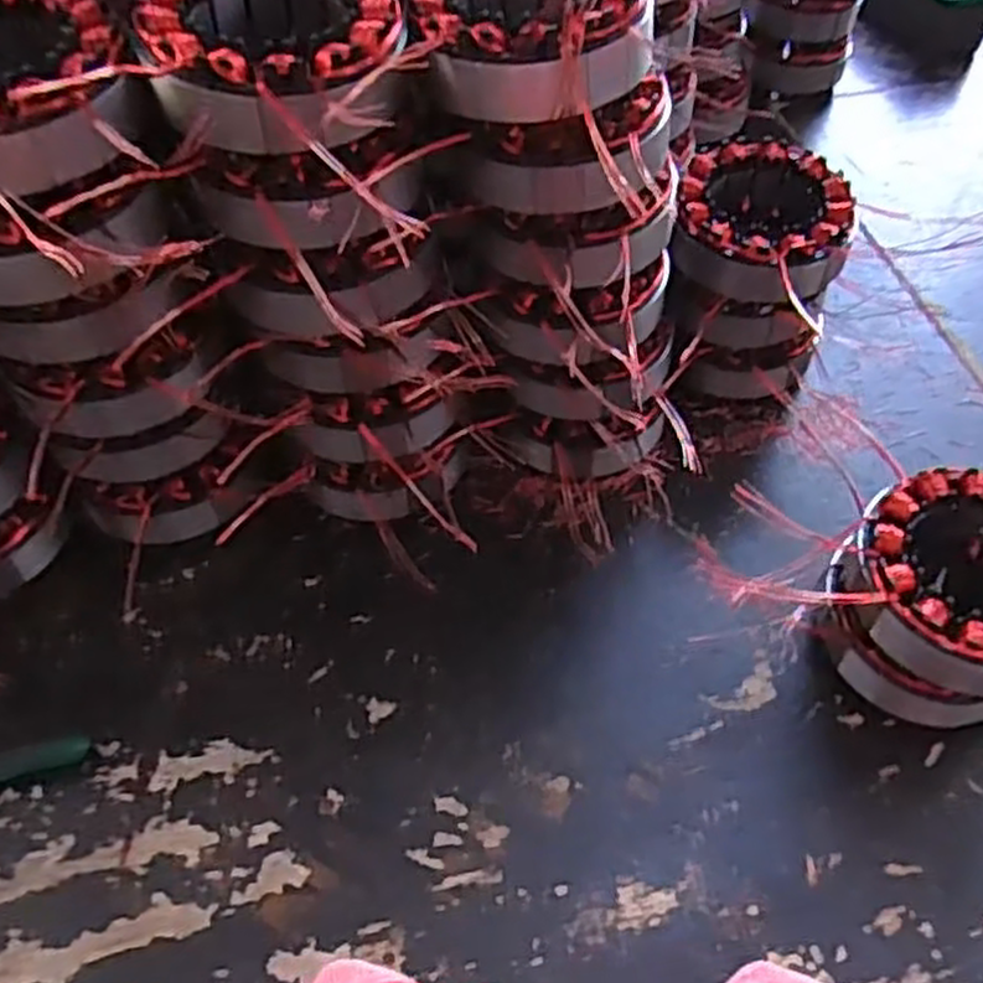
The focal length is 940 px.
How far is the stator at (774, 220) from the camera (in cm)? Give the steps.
Opposite edges: (676, 221), (854, 221)
Real span ≈ 8.6 cm
Apparent span = 854 − 676 = 178 px
Depth = focal length × real span ÷ apparent span = 940 × 8.6 ÷ 178 = 45.4 cm
